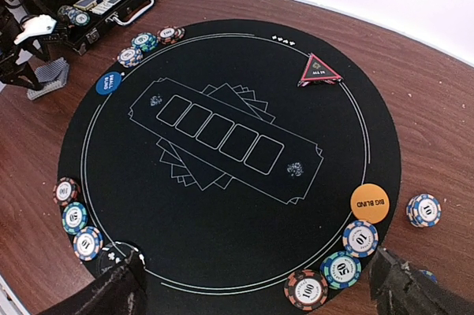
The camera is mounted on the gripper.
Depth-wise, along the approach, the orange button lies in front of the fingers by 166 millimetres.
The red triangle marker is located 332 millimetres from the end effector's fingertips.
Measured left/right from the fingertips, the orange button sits 128 millimetres right.
